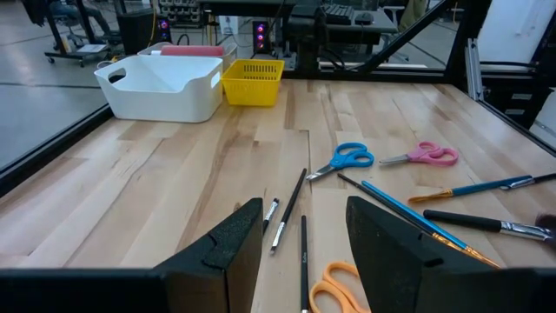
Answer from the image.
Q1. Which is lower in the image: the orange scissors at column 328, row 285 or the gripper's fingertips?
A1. the orange scissors at column 328, row 285

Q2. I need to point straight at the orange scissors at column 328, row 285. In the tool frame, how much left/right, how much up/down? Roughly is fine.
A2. 1 in right, then 5 in down

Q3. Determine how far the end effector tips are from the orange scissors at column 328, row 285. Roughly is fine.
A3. 6 in

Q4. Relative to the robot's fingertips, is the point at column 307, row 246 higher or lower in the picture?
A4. lower

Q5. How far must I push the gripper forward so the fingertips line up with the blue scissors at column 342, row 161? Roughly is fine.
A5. 11 in

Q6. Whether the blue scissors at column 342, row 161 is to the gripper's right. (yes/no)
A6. yes

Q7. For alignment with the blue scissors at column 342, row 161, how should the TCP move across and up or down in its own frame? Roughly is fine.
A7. 3 in right, then 3 in down

